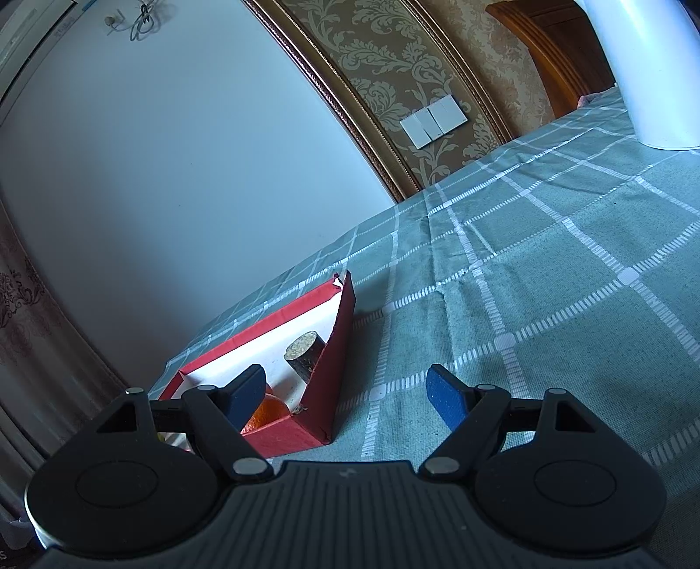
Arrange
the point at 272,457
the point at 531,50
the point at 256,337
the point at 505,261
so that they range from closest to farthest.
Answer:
the point at 272,457, the point at 505,261, the point at 256,337, the point at 531,50

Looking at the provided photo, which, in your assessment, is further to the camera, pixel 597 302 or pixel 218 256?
pixel 218 256

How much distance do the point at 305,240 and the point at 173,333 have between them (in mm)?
562

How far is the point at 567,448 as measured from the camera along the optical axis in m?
0.054

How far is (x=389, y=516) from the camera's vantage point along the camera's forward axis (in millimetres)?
44

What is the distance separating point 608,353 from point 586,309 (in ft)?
0.123

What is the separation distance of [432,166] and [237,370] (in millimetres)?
691

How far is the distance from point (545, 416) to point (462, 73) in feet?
3.048

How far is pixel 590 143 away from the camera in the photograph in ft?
0.992

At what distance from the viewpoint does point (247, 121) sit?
795 millimetres

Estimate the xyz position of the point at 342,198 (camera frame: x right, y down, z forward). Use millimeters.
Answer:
(-11, -262, 886)

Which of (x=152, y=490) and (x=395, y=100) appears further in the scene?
(x=395, y=100)

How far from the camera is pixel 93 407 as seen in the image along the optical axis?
88.6 centimetres

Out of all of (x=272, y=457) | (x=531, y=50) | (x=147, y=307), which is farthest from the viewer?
(x=147, y=307)

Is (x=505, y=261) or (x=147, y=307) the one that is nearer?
(x=505, y=261)

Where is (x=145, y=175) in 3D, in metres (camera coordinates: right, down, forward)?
(-0.621, -0.363, 0.830)

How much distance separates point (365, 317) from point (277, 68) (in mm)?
803

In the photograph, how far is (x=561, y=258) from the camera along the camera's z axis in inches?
7.69

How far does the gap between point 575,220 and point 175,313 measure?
108.6 cm

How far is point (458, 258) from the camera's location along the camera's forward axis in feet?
0.962

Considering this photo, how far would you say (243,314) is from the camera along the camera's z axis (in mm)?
672

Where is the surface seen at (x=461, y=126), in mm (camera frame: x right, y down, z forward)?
(306, -445, 759)

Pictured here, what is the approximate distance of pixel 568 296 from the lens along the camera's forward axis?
16.6 cm
